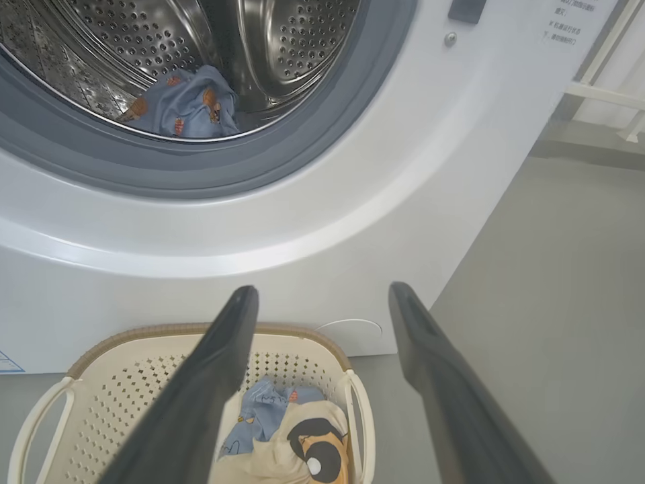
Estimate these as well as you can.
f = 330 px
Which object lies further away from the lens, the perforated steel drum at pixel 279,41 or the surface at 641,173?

Of the perforated steel drum at pixel 279,41 and the surface at 641,173, the camera is farther from the surface at 641,173.

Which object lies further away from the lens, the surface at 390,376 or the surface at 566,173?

Of the surface at 390,376 and the surface at 566,173, the camera is farther from the surface at 566,173.

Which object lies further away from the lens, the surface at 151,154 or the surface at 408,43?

Of the surface at 151,154 and the surface at 408,43, the camera is farther from the surface at 151,154.

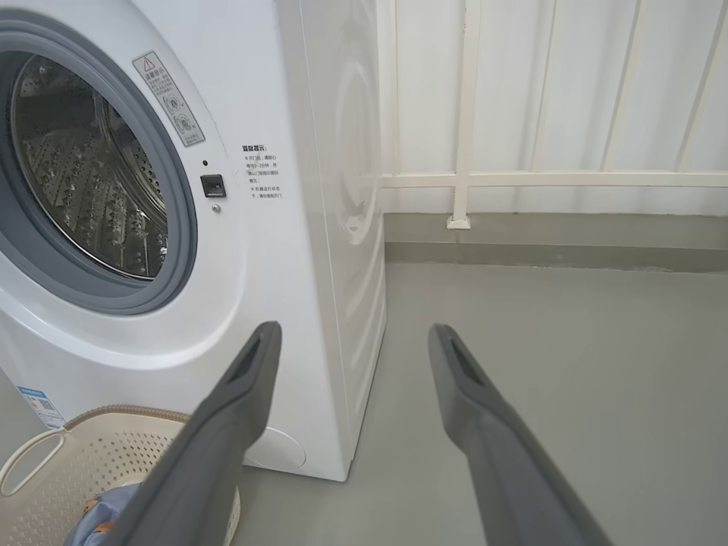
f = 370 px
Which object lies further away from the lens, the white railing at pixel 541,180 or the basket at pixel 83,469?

Of the white railing at pixel 541,180 and the basket at pixel 83,469, the camera is farther from the white railing.

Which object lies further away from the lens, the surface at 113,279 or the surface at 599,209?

Of the surface at 113,279 and the surface at 599,209, the camera is farther from the surface at 599,209.

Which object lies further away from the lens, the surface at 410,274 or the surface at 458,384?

Of the surface at 410,274 and the surface at 458,384, the camera is farther from the surface at 410,274.

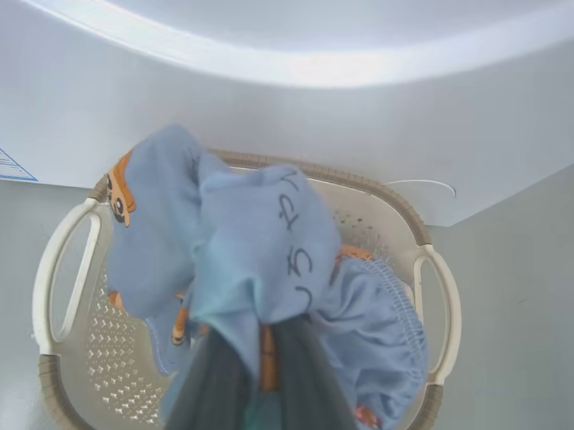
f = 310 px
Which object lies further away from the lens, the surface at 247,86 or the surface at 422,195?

Of the surface at 247,86 and the surface at 422,195, the camera is farther from the surface at 422,195.

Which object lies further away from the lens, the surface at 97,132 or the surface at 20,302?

Of the surface at 97,132 and the surface at 20,302, the camera is farther from the surface at 20,302.

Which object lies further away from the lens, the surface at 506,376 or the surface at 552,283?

Of the surface at 506,376 and the surface at 552,283, the camera is farther from the surface at 552,283.

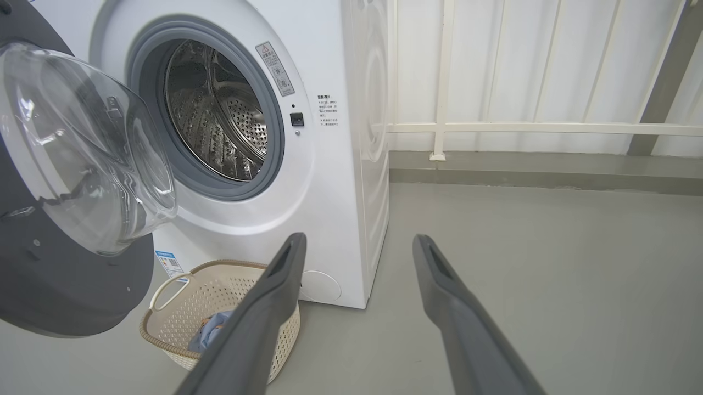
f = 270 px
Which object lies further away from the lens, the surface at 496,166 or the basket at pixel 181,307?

Of the surface at 496,166 and the basket at pixel 181,307, the camera is farther from the surface at 496,166.

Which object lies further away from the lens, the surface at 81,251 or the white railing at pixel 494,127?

Of the surface at 81,251 and the white railing at pixel 494,127, the camera is farther from the white railing at pixel 494,127.

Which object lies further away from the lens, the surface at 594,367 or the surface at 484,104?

Of the surface at 594,367 and the surface at 484,104, the camera is farther from the surface at 484,104.

